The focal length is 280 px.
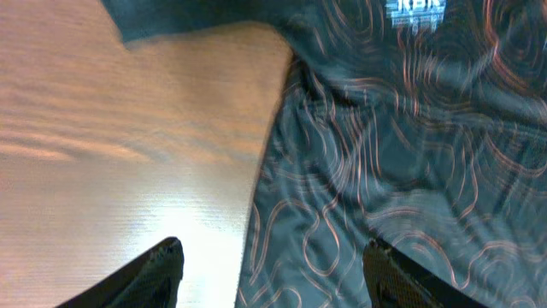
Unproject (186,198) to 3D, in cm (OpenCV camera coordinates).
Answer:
(-7.9, 4.0, 24.6)

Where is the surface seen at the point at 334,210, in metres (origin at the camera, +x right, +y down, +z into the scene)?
(0.060, 0.057, 0.281)

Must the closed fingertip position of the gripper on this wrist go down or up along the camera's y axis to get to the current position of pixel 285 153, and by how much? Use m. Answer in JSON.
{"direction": "up", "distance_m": 0.034}

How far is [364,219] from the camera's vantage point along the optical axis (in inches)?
11.39

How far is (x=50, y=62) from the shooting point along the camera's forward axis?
21.3cm

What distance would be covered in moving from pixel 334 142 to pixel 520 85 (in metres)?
0.242

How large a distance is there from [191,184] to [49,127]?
0.118 m

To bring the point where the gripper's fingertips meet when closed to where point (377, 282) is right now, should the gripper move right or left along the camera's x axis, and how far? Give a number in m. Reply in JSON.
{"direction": "right", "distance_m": 0.033}

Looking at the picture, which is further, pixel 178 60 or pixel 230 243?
pixel 230 243

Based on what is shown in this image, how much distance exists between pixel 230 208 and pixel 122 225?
9.2cm

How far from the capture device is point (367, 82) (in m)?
0.275

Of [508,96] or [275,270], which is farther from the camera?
[508,96]

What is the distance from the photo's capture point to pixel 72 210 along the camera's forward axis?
225mm

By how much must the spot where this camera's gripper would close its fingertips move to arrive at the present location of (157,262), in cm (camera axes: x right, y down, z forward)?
(-3.1, -0.4, -2.0)

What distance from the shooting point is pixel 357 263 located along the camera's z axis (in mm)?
293

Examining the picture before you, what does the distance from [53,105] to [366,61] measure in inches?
10.83

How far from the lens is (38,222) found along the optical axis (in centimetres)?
22.0

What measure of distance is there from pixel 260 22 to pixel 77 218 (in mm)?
228

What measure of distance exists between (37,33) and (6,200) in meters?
0.131

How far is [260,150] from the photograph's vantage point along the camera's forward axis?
257mm

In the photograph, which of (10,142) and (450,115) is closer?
(10,142)

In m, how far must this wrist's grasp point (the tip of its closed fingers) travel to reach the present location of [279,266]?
0.193

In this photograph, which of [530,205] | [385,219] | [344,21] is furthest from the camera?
[530,205]

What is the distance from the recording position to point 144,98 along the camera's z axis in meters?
0.230

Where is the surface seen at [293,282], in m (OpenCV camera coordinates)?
(0.018, 0.129, 0.278)

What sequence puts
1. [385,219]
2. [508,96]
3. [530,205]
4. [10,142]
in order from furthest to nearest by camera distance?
[530,205]
[508,96]
[385,219]
[10,142]

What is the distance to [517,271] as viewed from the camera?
1.136 ft
